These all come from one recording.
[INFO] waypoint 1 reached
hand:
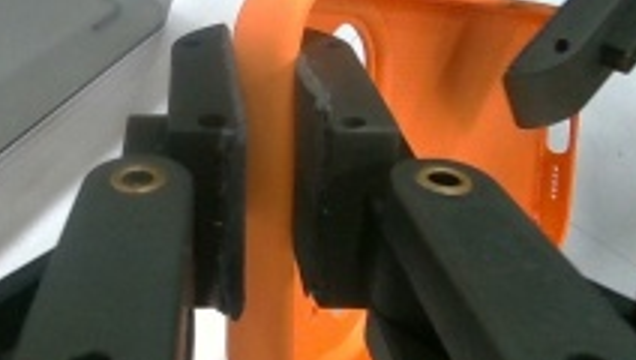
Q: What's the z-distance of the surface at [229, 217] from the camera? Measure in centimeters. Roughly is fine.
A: ~8 cm
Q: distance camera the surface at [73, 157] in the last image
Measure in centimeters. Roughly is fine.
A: ~22 cm
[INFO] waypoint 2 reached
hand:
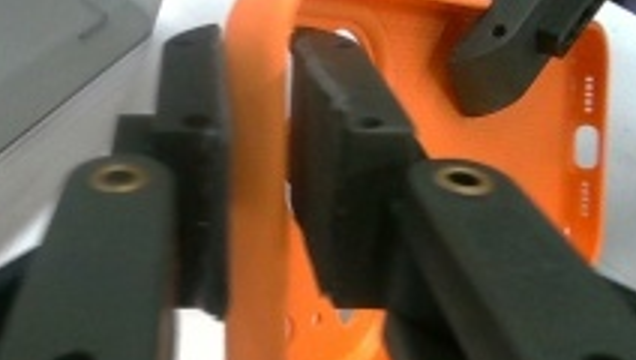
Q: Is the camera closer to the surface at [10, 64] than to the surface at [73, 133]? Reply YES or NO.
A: YES
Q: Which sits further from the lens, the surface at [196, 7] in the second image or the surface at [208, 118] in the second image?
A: the surface at [196, 7] in the second image
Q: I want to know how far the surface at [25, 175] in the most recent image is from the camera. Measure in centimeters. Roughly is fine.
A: ~22 cm
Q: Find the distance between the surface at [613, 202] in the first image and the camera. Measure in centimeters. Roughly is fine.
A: ~33 cm
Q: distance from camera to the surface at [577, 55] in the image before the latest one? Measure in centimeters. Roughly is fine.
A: ~13 cm
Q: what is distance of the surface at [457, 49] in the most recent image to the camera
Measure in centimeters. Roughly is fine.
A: ~15 cm
